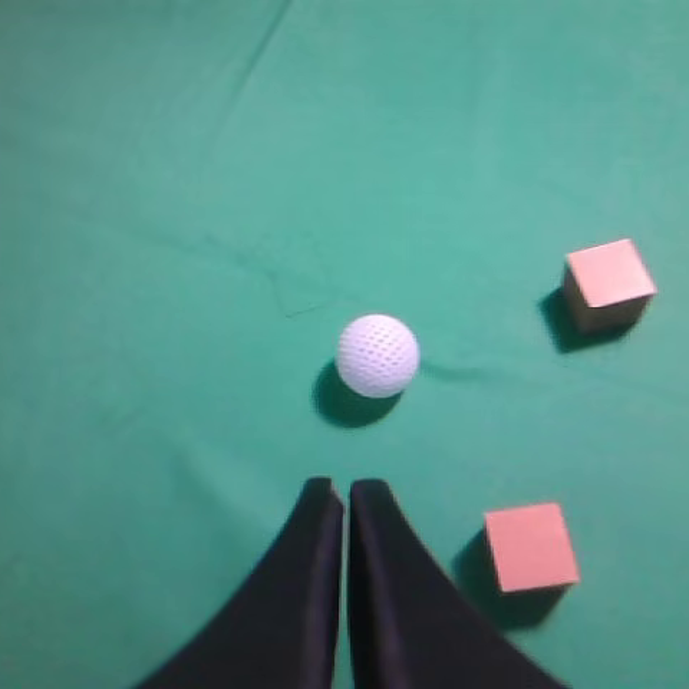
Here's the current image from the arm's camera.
width across the ball @ <379, 355>: 3.9 centimeters
sensor-to-ball @ <379, 355> distance: 32.6 centimeters
